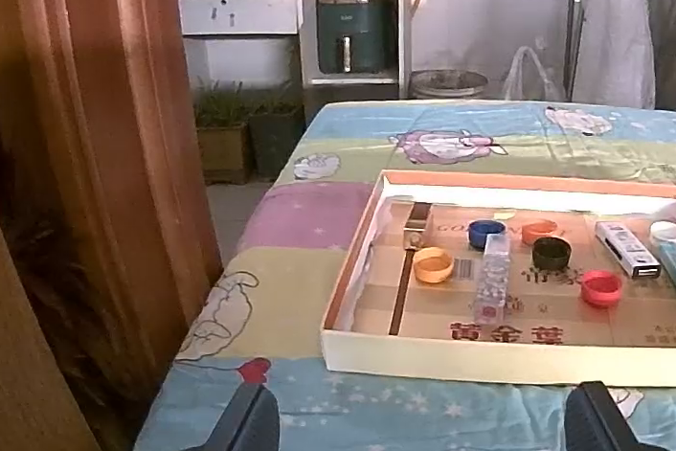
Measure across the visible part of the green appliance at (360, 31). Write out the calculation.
Actual span ≈ 25.1 cm
Edge pixels: (317, 33), (392, 30)
Apparent span = √((392 − 317)² + (33 − 30)²) = 75 px
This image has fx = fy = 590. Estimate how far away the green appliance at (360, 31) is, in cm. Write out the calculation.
Depth = focal length × actual span / apparent span = 590 × 25.1 / 75 = 197.5 cm
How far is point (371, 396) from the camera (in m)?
0.34
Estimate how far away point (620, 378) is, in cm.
33.8
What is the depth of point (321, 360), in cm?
36.8
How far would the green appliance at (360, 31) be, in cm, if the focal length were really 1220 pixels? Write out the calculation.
Depth = focal length × actual span / apparent span = 1220 × 25.1 / 75 = 408.3 cm
